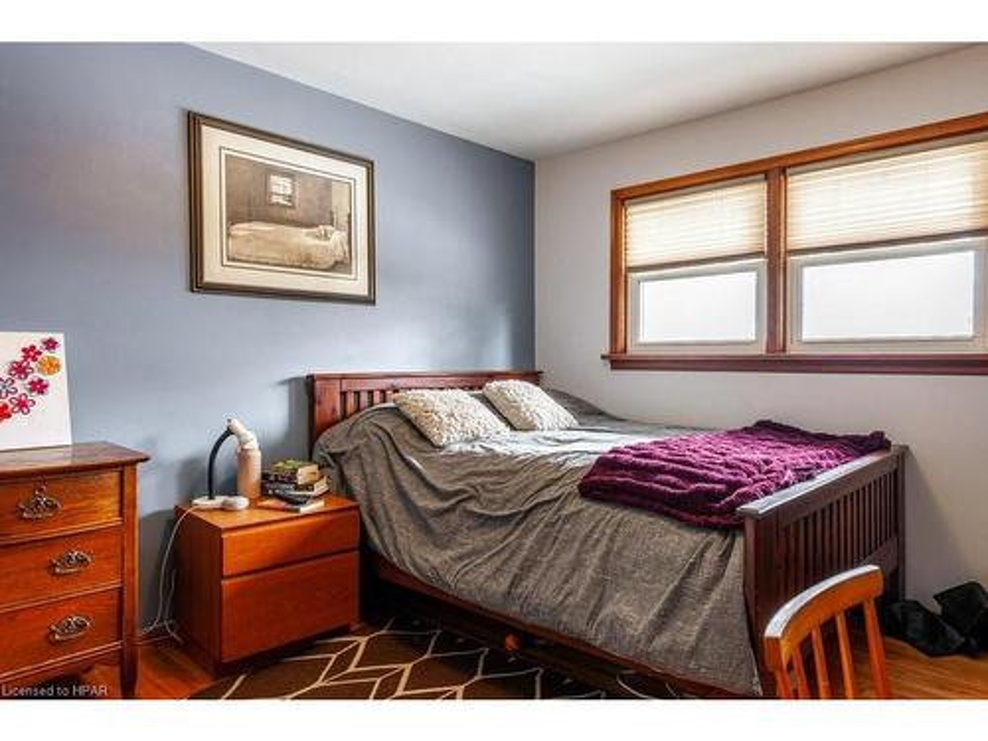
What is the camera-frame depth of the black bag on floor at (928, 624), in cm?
251.4
